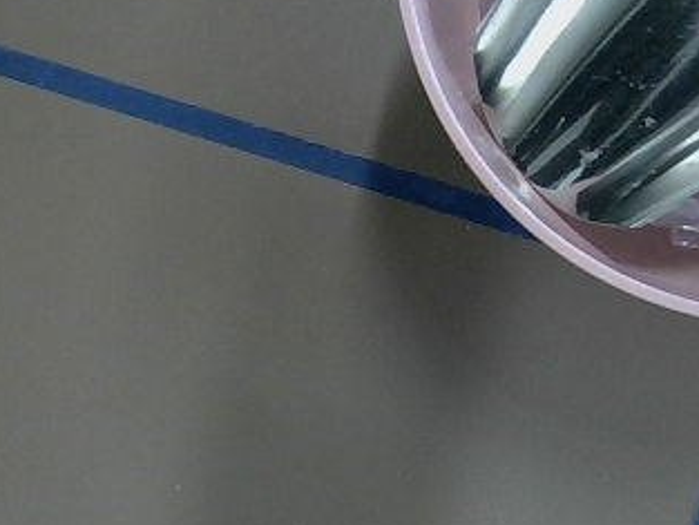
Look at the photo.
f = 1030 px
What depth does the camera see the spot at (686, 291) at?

271 millimetres

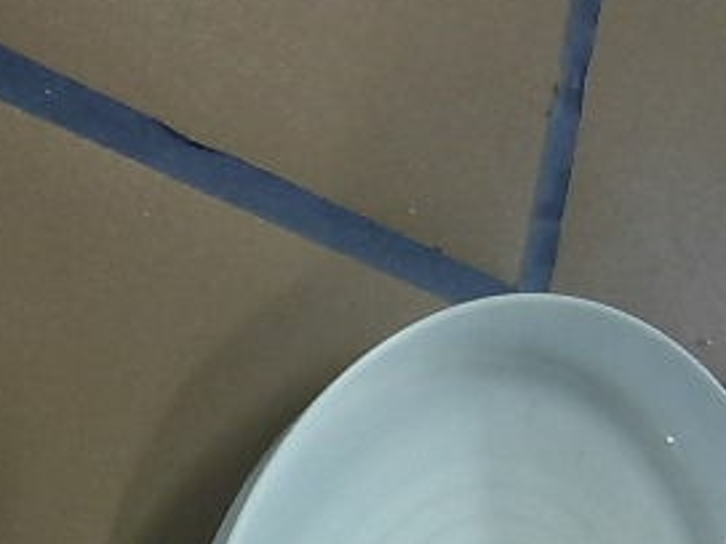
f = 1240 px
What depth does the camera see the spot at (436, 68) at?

295 millimetres

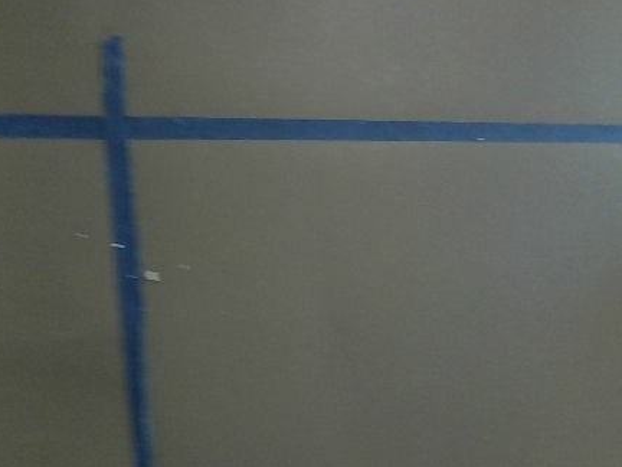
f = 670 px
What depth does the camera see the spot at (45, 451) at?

232 millimetres

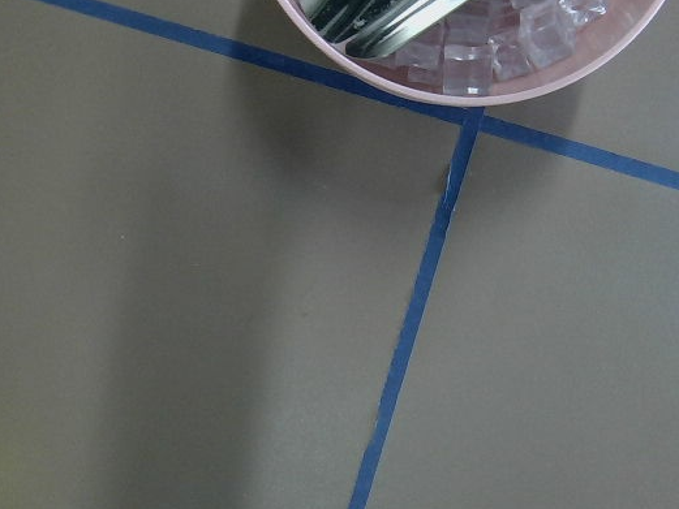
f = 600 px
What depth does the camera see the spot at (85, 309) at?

365 millimetres

